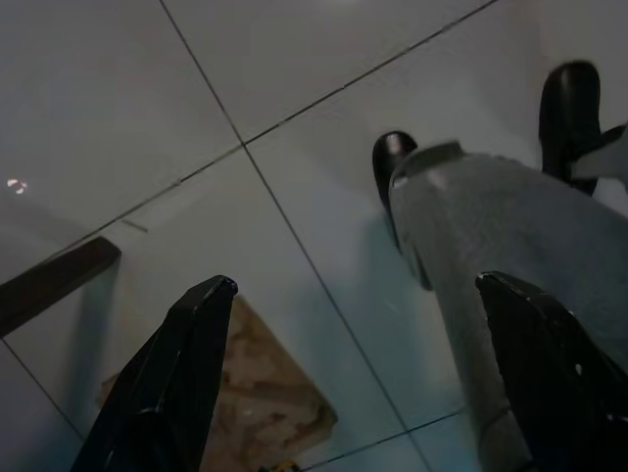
### Work out how far the spot at pixel (123, 254) is from the spot at pixel (199, 178). Report lengths in centimetres.
18.2

### Which one's nearer, the spot at pixel (123, 254) or the spot at pixel (517, 73)?
spot at pixel (517, 73)

### I want the one farther from the camera, the spot at pixel (199, 178) or the spot at pixel (403, 458).
spot at pixel (403, 458)

### Could you check which is nearer to the camera, the spot at pixel (181, 174) or the spot at pixel (364, 420)?
spot at pixel (181, 174)

### Report the depth value at the spot at pixel (277, 267). Report lengths in centimetres.
66.5

### Measure the straight-line distance from the spot at pixel (517, 73) to the spot at pixel (403, 458). Report lengths in centimetres.
68.5

